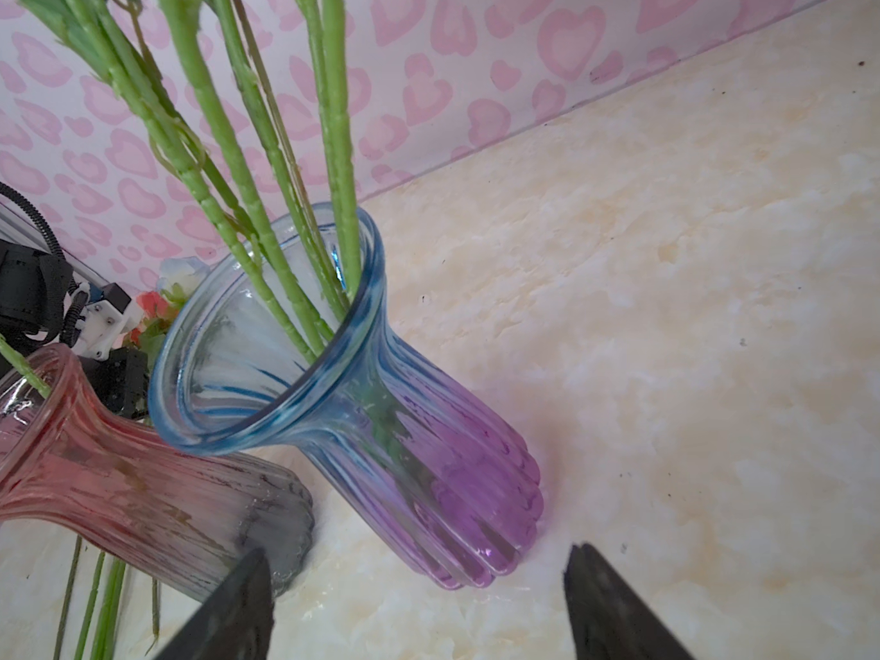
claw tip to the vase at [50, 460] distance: 21.3 cm.
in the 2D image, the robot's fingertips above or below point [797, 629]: Above.
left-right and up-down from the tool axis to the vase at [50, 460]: Left by 17.7 cm, down by 6.3 cm.
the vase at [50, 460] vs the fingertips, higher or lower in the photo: Higher.
